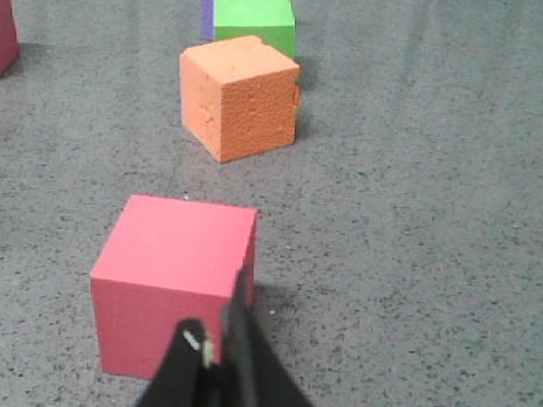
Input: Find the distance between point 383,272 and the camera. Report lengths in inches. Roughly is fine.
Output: About 15in.
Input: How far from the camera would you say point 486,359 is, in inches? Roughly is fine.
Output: About 13in.
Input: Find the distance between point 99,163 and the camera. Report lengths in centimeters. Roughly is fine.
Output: About 45cm.
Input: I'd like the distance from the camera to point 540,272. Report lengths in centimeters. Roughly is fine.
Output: About 39cm.
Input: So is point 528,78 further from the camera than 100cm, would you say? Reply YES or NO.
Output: NO.
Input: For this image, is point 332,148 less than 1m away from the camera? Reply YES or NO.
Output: YES.
